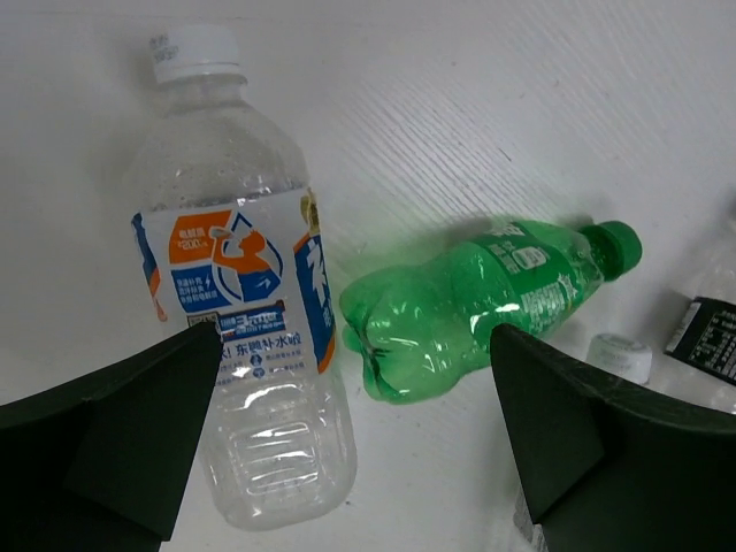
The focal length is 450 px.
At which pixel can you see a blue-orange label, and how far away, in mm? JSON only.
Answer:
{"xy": [247, 299], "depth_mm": 156}

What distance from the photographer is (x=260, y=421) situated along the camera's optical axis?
17.0 centimetres

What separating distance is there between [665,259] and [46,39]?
332 mm

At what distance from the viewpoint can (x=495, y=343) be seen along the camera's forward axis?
14.5 centimetres

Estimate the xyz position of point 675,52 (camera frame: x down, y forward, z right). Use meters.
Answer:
(-0.123, 0.238, 0.163)

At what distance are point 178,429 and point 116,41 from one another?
160 millimetres

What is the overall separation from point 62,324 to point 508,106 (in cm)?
23.8

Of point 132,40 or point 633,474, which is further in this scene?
point 132,40

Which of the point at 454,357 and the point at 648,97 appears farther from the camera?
the point at 648,97

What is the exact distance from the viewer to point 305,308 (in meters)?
0.165

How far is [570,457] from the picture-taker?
89mm

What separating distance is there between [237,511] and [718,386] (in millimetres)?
255

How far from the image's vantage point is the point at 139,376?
10.0 cm

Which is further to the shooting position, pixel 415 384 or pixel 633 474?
pixel 415 384

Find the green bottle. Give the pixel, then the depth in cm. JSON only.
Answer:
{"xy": [483, 305], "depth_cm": 18.8}

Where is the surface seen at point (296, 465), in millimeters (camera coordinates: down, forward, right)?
(73, 179, -30)

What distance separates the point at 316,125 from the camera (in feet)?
0.680

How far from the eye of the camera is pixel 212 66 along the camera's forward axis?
15.3 centimetres

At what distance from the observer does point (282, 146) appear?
0.662ft
